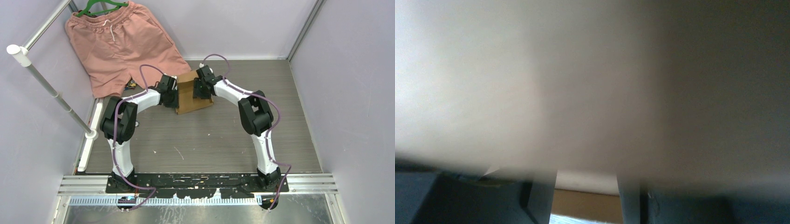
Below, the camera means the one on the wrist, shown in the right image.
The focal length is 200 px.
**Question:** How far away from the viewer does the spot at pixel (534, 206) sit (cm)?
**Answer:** Approx. 7.9 cm

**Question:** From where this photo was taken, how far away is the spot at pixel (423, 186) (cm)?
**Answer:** Approx. 3.3 cm

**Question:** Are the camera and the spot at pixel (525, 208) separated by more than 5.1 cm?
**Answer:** Yes

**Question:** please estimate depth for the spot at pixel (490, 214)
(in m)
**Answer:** Approx. 0.052 m

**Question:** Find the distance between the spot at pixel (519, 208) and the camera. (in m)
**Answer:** Approx. 0.064 m

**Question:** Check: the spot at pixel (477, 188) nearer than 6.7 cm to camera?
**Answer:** Yes

